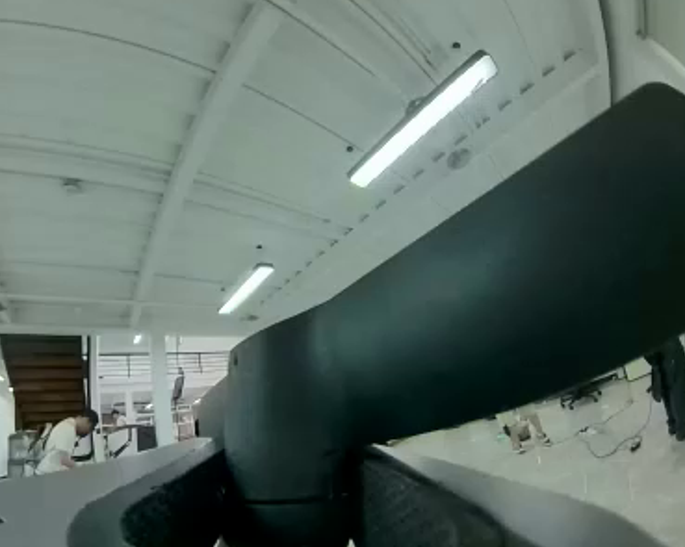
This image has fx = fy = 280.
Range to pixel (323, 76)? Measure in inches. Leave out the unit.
60.9
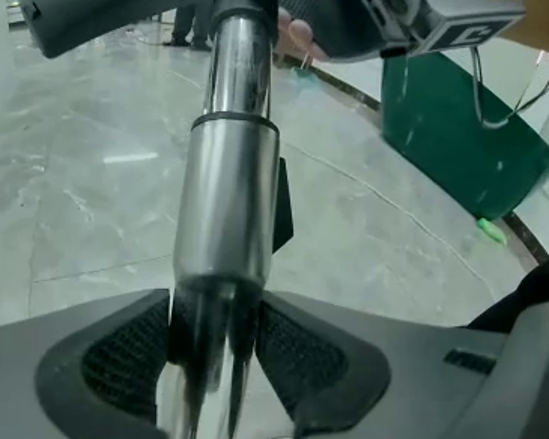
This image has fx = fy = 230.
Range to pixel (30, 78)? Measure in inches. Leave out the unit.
23.9
